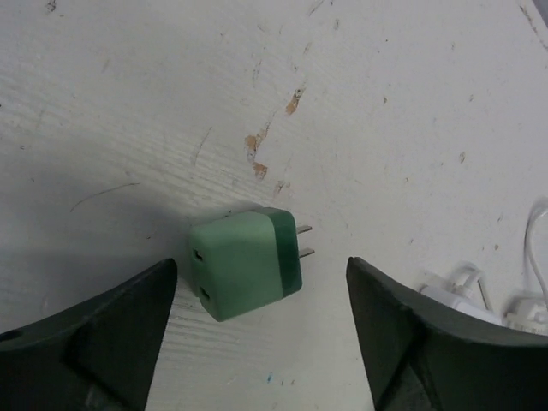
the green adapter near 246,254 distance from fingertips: 1.1 cm
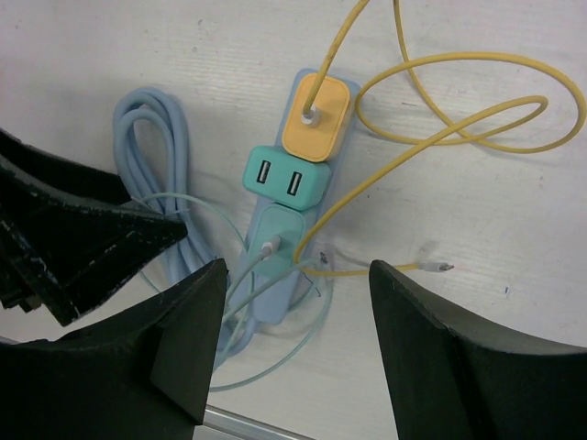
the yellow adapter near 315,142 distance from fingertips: 7.2 cm
